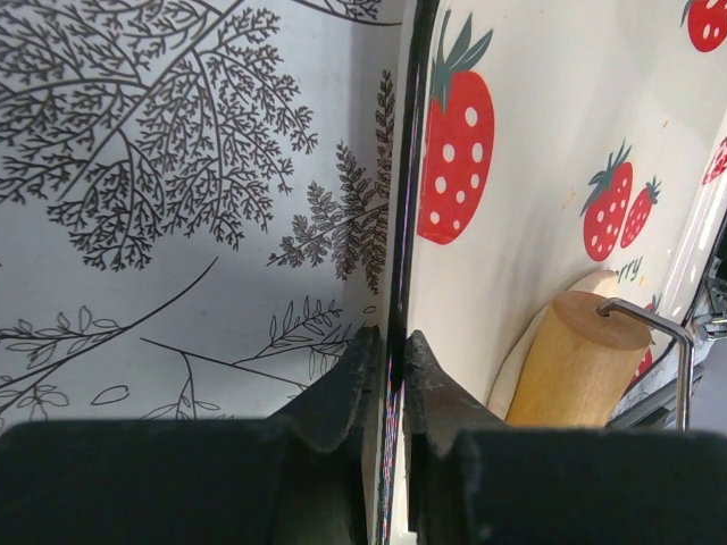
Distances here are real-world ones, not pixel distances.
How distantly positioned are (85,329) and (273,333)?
0.043 meters

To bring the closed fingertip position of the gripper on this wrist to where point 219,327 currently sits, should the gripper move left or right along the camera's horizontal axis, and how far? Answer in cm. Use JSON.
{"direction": "left", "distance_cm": 4.1}

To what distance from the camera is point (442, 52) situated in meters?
0.128

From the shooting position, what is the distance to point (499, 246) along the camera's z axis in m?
0.180

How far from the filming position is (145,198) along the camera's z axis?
0.095 meters

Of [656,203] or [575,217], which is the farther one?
[656,203]

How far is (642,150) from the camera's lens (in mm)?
235

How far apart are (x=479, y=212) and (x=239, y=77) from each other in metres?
0.094

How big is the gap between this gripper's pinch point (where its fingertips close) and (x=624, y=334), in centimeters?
9.9

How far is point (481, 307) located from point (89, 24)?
0.149m

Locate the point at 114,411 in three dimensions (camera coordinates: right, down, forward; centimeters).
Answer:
(-5.3, 3.0, 10.6)

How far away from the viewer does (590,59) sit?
175 mm

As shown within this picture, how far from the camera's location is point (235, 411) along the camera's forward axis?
0.421 feet

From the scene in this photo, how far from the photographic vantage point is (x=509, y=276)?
0.193 meters

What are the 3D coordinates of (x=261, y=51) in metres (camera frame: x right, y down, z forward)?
(-0.020, -0.044, 0.098)

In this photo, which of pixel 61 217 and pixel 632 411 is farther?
pixel 632 411

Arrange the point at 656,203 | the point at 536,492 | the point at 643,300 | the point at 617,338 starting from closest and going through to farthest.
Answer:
the point at 536,492, the point at 617,338, the point at 656,203, the point at 643,300

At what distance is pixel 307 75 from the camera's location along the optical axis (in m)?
0.106

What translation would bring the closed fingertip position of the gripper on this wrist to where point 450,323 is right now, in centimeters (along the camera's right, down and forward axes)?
(2.4, -0.2, 2.7)

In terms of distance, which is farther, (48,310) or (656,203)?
(656,203)

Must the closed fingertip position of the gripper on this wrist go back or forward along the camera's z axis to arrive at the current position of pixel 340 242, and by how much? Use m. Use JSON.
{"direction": "back", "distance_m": 0.019}

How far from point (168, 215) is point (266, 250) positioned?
0.96 inches

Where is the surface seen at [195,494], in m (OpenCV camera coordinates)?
(-0.011, 0.014, 0.032)

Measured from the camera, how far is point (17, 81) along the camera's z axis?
7.7 cm

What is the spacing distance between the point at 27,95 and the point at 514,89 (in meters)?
0.128

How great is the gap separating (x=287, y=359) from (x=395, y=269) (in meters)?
0.038

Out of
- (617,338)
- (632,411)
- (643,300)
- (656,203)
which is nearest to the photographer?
(617,338)
